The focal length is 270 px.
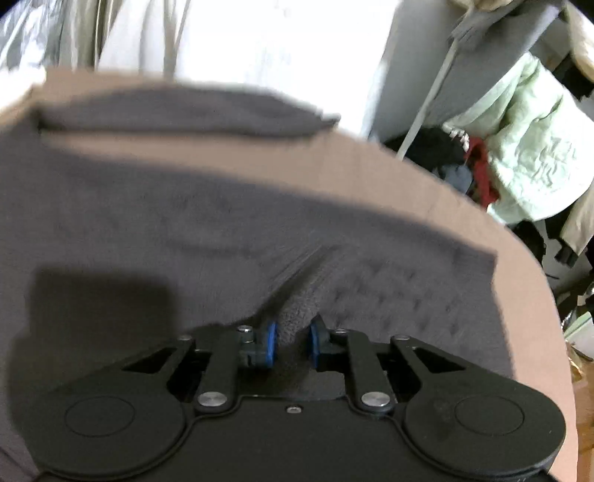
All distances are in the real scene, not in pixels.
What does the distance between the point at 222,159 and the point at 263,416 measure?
0.745 feet

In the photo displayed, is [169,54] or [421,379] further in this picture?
[169,54]

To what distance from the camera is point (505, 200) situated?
61.8cm

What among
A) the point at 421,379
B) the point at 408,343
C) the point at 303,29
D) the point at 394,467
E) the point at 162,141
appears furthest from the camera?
the point at 303,29

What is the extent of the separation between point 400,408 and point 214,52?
67.2cm

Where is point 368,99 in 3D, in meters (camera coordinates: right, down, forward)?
(0.169, -0.351, 0.524)

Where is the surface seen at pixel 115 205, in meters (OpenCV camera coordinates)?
(-0.118, -0.034, 0.154)

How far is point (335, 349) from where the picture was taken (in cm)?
9.6

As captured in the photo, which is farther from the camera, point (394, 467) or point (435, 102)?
point (435, 102)

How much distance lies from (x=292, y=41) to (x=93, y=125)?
0.461 meters

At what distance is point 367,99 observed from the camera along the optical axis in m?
0.523

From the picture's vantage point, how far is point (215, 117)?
0.275 metres

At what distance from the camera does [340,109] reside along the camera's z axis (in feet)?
1.761

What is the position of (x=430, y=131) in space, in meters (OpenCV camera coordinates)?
(0.393, -0.360, 0.657)

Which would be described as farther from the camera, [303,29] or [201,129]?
[303,29]

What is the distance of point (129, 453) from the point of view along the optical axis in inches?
1.37

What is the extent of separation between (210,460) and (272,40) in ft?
2.173

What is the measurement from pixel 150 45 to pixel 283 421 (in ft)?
2.833

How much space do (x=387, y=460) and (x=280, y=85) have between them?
637 millimetres

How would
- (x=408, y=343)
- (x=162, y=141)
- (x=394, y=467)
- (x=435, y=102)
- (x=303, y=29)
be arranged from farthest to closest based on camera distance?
(x=435, y=102) > (x=303, y=29) > (x=162, y=141) > (x=408, y=343) > (x=394, y=467)

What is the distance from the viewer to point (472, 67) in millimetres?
514

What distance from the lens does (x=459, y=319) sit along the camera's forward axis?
0.584ft

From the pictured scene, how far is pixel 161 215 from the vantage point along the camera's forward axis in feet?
0.527
